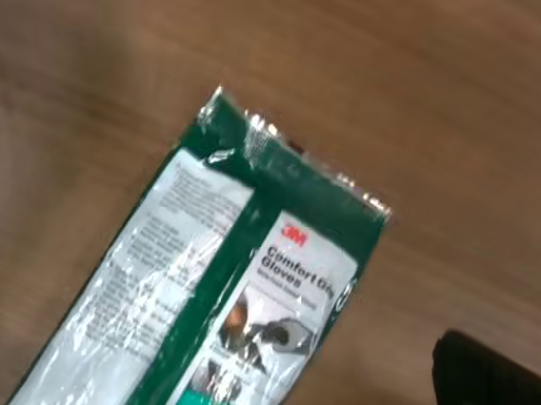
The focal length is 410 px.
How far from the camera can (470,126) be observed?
32.5 cm

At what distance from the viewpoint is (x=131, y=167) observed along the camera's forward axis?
23.8cm

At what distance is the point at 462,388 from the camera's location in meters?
0.09

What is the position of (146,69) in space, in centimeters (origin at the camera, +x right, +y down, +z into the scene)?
(-7.9, -8.5, 25.4)

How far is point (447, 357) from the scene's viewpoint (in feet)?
0.31

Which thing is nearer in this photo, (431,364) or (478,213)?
(431,364)

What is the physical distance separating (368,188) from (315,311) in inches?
3.63

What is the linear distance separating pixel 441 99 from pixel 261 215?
17.2cm

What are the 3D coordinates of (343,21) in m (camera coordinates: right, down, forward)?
(0.052, -0.133, 0.309)

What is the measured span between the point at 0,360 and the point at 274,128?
217 millimetres

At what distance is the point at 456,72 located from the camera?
13.08 inches

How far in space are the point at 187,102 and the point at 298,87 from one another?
0.08 metres

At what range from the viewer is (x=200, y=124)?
0.26m

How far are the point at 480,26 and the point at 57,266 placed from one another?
362mm

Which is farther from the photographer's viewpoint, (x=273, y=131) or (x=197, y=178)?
(x=273, y=131)

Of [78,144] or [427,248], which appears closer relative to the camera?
[78,144]

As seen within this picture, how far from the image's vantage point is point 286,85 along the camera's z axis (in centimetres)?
28.3

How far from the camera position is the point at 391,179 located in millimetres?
293

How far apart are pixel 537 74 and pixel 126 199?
34.2 cm

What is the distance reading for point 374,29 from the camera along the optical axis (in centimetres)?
31.7

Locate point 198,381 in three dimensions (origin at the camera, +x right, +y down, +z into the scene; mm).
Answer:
(-39, 98, 216)

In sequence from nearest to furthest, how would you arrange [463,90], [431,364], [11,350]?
[11,350], [431,364], [463,90]

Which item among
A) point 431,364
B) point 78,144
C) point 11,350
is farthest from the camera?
point 431,364
